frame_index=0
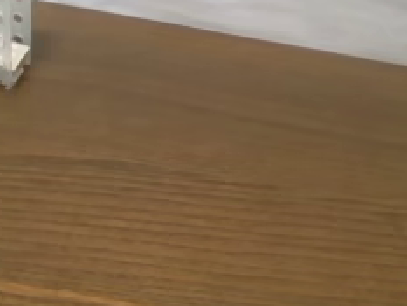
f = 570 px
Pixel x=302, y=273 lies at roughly 34.5cm from the camera.
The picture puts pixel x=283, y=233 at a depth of 37.2cm.
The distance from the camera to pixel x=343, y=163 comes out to 44.9cm.
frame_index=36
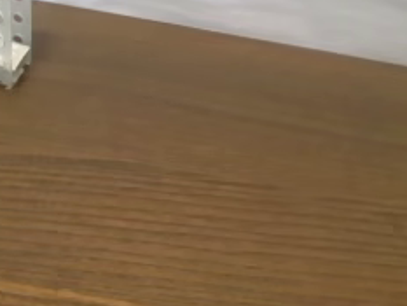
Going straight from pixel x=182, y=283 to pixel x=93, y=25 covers 34.6cm.
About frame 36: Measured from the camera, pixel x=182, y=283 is 32.4cm away.
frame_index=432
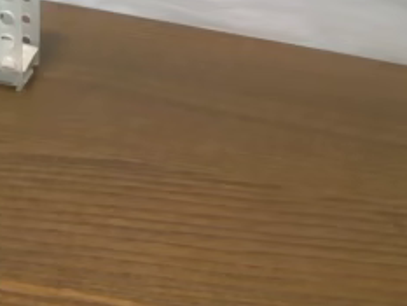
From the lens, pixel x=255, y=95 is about 51.8cm away.
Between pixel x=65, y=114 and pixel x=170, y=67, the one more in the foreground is pixel x=65, y=114.
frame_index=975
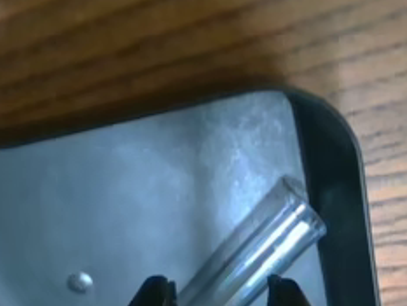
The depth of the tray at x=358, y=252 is 16.9cm.
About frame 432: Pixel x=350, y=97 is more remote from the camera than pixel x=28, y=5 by 10.0cm.
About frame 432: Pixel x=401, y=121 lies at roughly 52.1cm from the camera.
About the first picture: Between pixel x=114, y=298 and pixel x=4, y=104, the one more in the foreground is pixel x=114, y=298.
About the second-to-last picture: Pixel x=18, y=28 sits 44.0cm from the camera.
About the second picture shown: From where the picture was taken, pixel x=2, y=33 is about 43.9cm away.
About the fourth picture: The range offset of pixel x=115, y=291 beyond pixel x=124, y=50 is 2.6cm.
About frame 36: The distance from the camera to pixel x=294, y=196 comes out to 40.5cm.
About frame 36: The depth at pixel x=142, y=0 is 61.2cm.
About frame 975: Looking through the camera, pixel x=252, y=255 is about 18.7cm away.
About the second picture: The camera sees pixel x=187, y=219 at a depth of 36.9cm.
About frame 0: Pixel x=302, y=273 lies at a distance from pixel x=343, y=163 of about 13.3cm.
